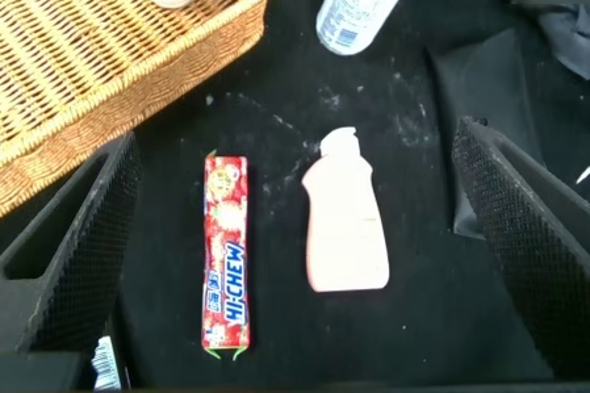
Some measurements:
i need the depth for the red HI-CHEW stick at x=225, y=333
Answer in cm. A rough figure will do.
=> 27
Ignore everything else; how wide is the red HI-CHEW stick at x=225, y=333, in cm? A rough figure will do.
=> 3
